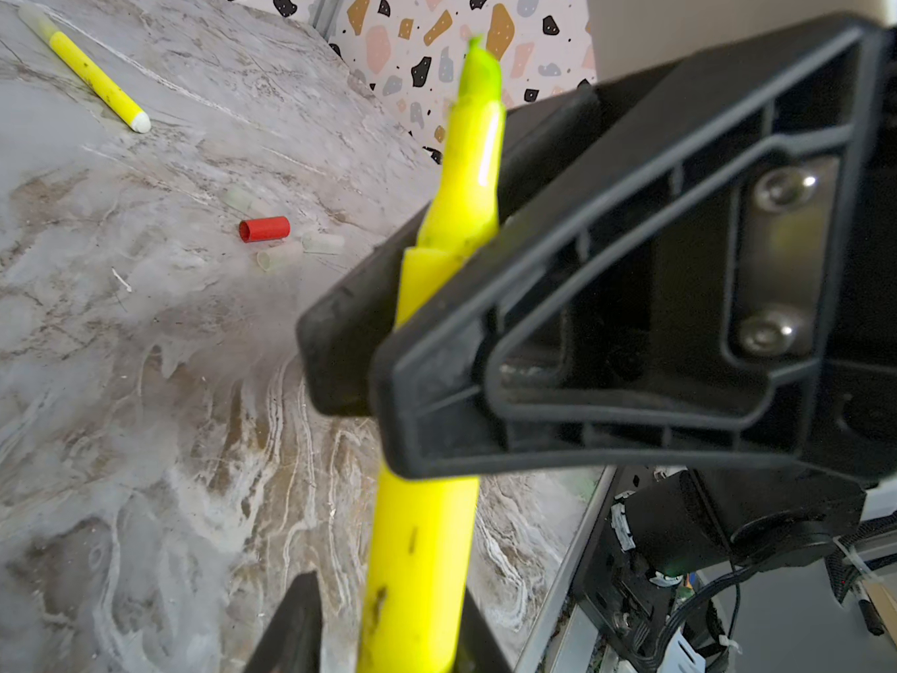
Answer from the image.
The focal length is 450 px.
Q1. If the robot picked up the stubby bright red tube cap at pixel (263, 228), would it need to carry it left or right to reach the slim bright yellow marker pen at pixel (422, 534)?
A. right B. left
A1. A.

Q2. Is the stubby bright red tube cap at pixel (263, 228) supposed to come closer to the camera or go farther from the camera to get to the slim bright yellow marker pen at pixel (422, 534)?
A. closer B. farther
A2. A.

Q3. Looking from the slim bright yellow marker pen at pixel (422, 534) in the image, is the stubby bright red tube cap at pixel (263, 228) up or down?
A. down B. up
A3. B.

